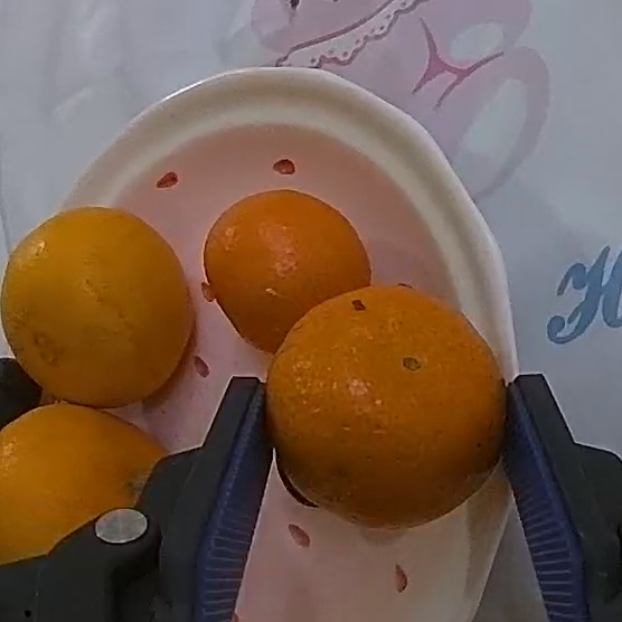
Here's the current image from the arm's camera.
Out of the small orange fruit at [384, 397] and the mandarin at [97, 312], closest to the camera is the small orange fruit.
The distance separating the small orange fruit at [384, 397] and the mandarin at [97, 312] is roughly four inches.
